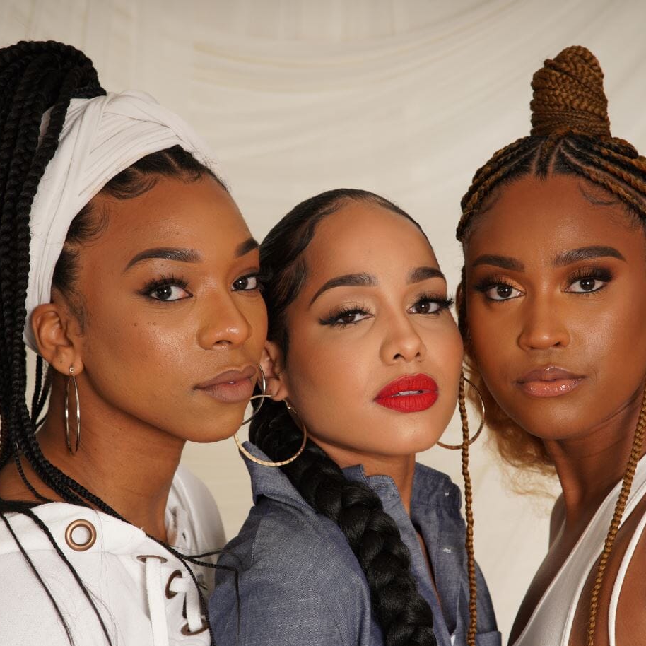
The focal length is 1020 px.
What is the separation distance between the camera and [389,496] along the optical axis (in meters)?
2.94

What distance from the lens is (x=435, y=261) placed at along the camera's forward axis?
3.05 metres

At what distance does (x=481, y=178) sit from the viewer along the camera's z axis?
3.18 metres

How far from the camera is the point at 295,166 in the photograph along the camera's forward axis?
5.46 m

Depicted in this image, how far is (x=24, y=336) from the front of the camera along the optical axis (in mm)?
2652

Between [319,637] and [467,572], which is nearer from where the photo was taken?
[319,637]

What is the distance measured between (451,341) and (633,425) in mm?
611

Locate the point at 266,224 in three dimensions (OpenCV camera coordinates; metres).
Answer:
(-0.30, -0.52, 5.39)

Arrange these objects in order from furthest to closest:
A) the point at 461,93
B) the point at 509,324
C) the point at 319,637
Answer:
the point at 461,93, the point at 509,324, the point at 319,637

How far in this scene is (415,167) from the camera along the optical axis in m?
5.64

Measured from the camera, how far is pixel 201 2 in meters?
5.40

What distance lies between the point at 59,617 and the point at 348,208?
141 centimetres

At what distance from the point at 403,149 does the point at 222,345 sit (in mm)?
3258

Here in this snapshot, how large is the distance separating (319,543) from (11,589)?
785mm

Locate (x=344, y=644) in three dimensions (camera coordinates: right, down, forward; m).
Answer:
(0.05, 0.80, 2.54)

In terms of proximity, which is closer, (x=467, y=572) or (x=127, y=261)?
(x=127, y=261)

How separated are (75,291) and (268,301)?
0.68 m

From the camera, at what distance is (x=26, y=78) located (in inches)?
107

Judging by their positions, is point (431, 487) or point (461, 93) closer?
point (431, 487)

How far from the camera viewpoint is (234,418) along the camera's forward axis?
8.80ft

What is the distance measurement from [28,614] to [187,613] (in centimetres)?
45

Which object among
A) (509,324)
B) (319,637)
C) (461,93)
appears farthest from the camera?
(461,93)

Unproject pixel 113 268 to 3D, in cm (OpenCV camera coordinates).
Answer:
(-53, -14, 259)
